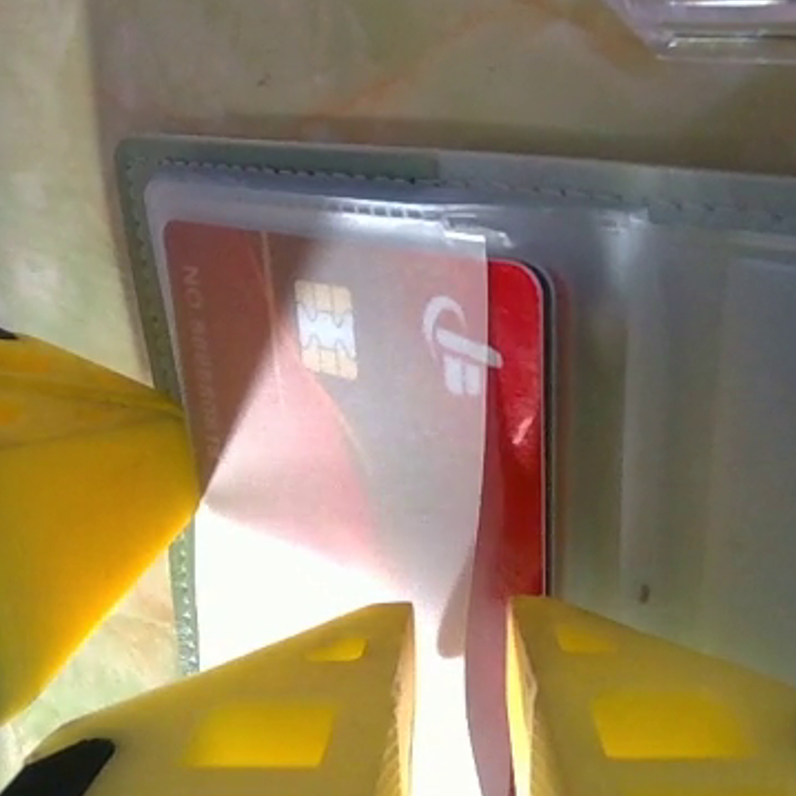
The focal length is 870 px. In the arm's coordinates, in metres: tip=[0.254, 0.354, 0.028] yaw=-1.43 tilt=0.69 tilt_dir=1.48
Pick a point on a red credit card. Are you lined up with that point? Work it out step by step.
Red credit card: pixel (517, 411)
Going straight down, the gripper lands at: (485, 621)
Gap right in the picture ≈ 0.005 m
Gap up in the picture ≈ 0.027 m
Picture right, in the arm's axes = (cos(yaw), sin(yaw)) = (cos(-1.43), sin(-1.43)) = (0.140, -0.990)
Picture up, in the arm's axes = (-sin(yaw), cos(yaw)) = (0.990, 0.140)
Move = gap right × picture right + gap up × picture up = 0.005 × (0.140, -0.990) + 0.027 × (0.990, 0.140) = (0.027, -0.001) m
Target = tip + move = (0.254, 0.354) + (0.027, -0.001) = (0.281, 0.353) m
Distance to move = √(0.027² + (-0.001)²) = 0.027 m
Lined up (within 0.02 m)? 0.027 ≥ 0.02, so no
